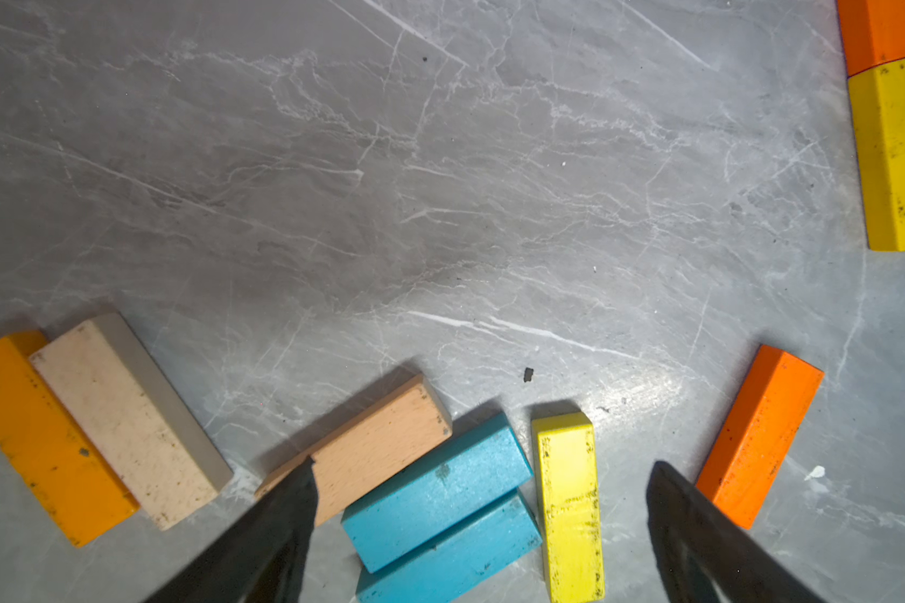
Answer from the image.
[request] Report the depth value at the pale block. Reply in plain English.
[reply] The pale block has a depth from the camera of 15.4 cm.
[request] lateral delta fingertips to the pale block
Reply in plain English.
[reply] The off-center distance of the pale block from the gripper centerline is 15.1 cm left.
